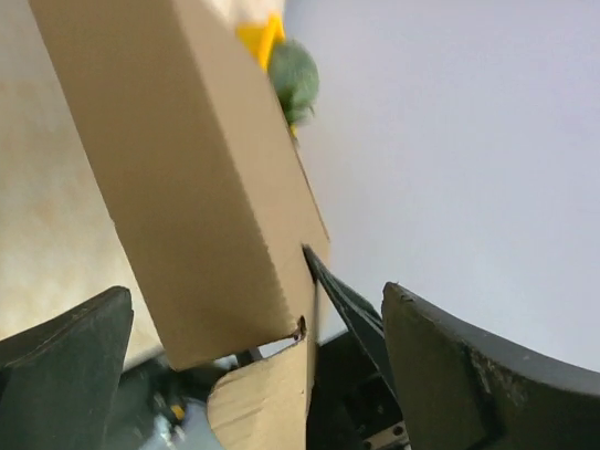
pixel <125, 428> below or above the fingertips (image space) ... below
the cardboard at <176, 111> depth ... 7in
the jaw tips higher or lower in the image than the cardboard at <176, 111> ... lower
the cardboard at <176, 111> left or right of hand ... left
